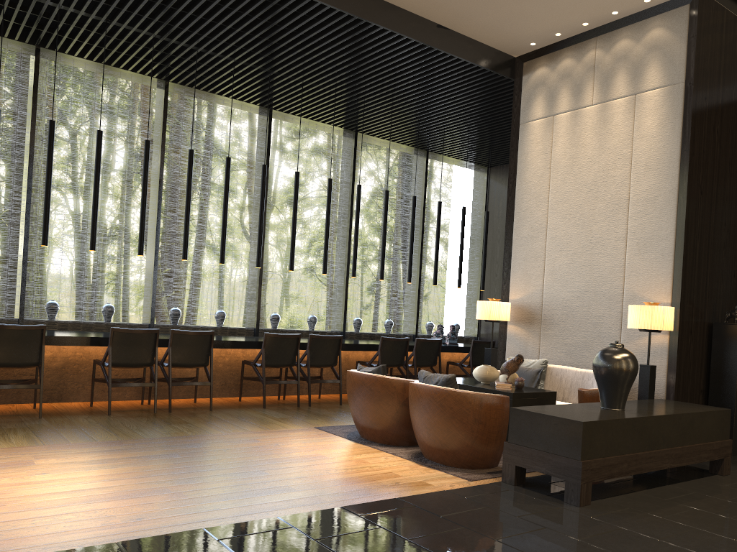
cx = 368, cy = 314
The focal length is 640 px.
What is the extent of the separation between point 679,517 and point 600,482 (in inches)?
30.0

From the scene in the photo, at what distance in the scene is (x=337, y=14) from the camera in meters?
6.17

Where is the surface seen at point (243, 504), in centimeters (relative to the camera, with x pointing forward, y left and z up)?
(353, 69, -106)

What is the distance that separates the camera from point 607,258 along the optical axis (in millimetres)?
6335

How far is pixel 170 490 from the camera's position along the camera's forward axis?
371 centimetres

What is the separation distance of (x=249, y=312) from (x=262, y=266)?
68cm

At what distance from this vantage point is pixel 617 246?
6.25m

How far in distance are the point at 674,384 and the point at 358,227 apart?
4485mm

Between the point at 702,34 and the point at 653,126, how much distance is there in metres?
0.87

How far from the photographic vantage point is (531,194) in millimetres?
7145

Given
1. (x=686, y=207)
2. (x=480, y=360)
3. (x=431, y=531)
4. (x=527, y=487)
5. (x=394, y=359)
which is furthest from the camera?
(x=480, y=360)

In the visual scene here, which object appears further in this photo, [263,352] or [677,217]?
[263,352]

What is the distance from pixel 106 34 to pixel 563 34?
4.82 metres

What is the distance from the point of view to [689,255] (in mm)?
5766

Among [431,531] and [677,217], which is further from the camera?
[677,217]

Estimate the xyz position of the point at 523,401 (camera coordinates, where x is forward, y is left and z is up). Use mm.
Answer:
(5308, -1292, -732)

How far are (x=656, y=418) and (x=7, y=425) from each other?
5.01 m

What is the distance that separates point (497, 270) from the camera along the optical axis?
11.5 metres

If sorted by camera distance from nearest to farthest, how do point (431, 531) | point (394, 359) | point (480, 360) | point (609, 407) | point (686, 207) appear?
point (431, 531)
point (609, 407)
point (686, 207)
point (394, 359)
point (480, 360)

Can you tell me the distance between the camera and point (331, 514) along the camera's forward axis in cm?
342

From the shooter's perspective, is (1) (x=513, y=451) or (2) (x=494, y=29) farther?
(2) (x=494, y=29)

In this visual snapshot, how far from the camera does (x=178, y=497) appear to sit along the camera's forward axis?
3.58 meters

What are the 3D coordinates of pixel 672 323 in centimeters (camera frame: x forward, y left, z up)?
(554, -264, -8)
